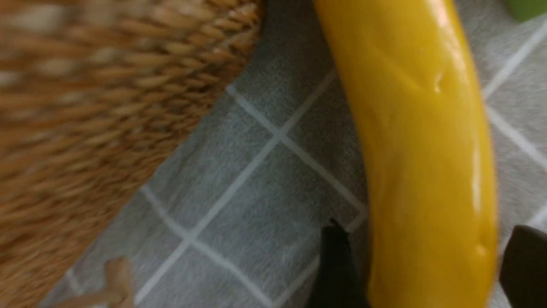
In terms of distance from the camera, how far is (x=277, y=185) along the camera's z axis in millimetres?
135

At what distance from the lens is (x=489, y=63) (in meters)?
0.12

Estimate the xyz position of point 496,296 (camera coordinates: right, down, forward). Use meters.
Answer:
(0.067, 0.042, 0.118)

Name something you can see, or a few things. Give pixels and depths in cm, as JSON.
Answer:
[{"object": "banana", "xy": [427, 150], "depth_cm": 9.3}]

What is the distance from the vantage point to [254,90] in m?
0.13

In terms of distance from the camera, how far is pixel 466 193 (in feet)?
0.30

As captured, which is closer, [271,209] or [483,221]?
[483,221]

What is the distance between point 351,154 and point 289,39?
0.143 ft

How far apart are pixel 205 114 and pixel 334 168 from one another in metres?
0.05

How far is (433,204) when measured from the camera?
94mm

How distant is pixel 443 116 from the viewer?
92 millimetres

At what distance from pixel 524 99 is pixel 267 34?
0.08 m

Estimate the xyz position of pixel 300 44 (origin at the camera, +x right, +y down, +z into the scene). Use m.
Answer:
(0.008, -0.038, 0.128)

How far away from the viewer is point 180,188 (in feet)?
0.46

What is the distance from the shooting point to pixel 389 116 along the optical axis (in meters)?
0.10

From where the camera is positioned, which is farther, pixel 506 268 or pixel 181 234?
pixel 181 234

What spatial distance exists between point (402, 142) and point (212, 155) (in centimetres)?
6.9
